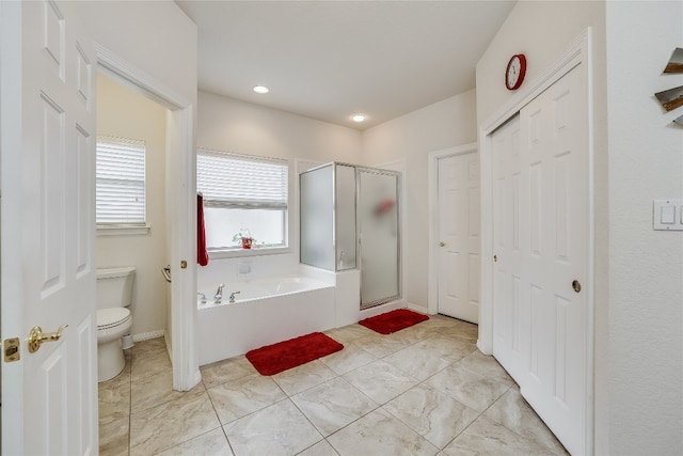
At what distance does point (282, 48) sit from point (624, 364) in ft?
9.53

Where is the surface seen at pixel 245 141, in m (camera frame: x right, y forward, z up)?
(-1.14, 3.30, 1.03)

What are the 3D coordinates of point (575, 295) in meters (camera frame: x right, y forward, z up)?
(1.15, 1.36, -0.33)

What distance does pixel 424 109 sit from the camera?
3.56m

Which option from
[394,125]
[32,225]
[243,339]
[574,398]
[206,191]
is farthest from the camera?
[394,125]

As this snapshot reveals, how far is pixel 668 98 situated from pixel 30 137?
2.17 meters

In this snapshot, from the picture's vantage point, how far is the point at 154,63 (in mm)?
1682

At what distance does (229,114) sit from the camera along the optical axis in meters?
3.19

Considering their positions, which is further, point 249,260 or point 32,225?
point 249,260

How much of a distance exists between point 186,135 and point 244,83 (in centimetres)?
129

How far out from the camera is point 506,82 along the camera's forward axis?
6.46ft

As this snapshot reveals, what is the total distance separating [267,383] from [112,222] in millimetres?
2083

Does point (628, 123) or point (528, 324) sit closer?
point (628, 123)

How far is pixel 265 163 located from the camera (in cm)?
347

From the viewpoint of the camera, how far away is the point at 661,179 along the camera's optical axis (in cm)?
110

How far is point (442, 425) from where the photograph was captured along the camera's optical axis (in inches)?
63.6

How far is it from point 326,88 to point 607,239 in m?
2.75

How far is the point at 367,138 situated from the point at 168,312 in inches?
136

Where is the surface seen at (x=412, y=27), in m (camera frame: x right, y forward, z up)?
(0.54, 2.10, 1.52)

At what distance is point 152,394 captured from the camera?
192 cm

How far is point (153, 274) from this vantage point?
9.13ft

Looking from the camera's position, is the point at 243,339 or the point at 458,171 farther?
the point at 458,171

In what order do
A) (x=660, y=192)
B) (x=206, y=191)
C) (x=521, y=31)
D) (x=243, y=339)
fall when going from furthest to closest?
(x=206, y=191) > (x=243, y=339) > (x=521, y=31) > (x=660, y=192)
